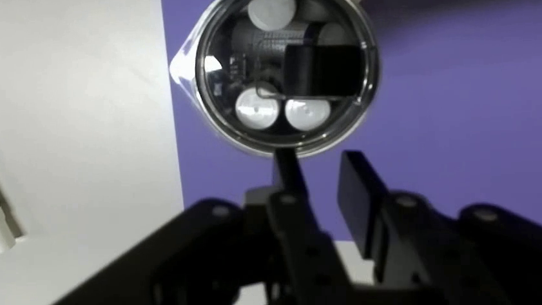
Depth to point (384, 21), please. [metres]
~0.292 metres
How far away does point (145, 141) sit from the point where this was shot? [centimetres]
~33.9 centimetres
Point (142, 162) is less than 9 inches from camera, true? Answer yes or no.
No
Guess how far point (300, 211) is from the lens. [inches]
~4.9 inches
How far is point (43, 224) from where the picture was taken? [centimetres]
~37.7 centimetres
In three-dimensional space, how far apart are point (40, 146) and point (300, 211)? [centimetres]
~28.9 centimetres
